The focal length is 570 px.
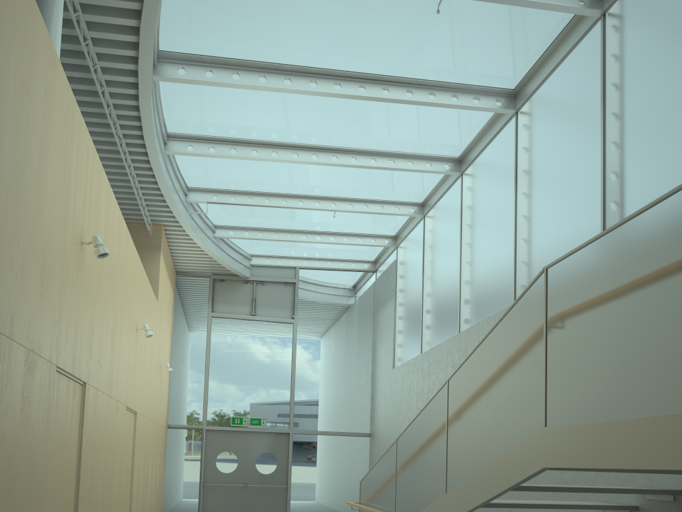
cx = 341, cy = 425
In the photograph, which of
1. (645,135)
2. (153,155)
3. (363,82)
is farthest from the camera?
(153,155)

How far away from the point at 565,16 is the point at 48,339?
608 centimetres

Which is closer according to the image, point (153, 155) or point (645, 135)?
point (645, 135)

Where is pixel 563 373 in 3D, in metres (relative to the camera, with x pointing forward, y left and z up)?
(3.30, -1.30, 0.31)

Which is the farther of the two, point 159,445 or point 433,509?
point 159,445

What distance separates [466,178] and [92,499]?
23.3ft

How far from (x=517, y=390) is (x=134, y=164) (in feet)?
21.8

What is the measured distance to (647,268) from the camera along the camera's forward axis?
268 cm

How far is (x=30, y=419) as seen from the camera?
3.66 meters

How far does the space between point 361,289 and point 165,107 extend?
23.3 feet

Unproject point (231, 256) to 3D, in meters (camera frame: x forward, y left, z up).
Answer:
(12.39, 2.40, 3.70)

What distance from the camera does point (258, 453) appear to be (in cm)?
1314

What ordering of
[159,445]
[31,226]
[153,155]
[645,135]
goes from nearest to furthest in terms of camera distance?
[31,226], [645,135], [153,155], [159,445]

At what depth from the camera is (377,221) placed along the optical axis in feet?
37.4

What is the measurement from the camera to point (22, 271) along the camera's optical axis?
340 cm

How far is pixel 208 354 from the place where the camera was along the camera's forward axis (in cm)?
1296

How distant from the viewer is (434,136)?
823cm

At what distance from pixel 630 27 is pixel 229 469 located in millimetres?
10474

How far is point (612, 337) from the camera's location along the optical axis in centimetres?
290

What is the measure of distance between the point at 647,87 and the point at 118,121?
568 centimetres

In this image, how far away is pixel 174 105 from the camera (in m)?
7.30

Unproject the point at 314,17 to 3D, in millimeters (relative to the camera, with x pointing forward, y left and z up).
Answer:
(5844, 279, 4209)

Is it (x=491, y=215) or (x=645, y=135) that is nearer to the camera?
(x=645, y=135)
